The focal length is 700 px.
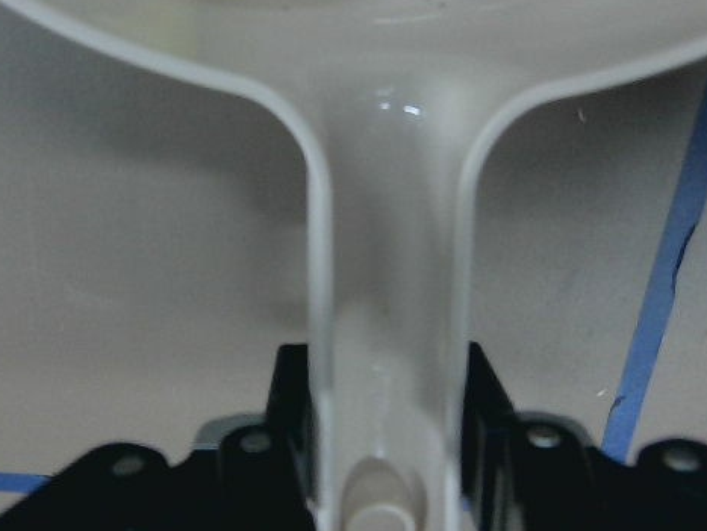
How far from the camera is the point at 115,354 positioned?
234mm

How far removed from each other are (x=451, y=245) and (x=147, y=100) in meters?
0.102

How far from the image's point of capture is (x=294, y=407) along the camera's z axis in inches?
4.95

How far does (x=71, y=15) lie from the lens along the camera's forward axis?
127mm

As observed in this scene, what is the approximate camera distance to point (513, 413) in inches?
4.78

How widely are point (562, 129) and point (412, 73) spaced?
0.230ft

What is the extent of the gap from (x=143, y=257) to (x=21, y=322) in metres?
0.049

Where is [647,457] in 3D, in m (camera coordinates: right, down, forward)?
(0.043, 0.028, 0.105)

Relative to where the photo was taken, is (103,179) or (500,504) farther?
(103,179)

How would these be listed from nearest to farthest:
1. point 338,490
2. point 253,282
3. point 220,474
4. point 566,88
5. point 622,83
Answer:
point 220,474 → point 566,88 → point 338,490 → point 622,83 → point 253,282

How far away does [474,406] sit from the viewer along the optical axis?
0.130 m

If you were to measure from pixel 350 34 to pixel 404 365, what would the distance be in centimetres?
7.9

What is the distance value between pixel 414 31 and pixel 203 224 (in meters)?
0.091

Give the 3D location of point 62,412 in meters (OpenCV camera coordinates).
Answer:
(-0.101, 0.051, 0.243)

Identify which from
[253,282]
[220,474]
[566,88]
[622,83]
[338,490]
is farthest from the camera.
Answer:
[253,282]

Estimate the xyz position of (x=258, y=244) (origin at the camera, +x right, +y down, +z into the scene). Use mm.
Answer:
(-30, -7, 219)

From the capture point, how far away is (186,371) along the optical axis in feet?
0.777

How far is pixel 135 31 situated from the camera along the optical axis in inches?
5.29

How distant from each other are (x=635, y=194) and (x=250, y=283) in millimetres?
122

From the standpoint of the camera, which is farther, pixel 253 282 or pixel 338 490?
pixel 253 282

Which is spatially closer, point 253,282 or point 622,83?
point 622,83

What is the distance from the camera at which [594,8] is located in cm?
15.8

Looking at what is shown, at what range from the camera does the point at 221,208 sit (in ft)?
0.701
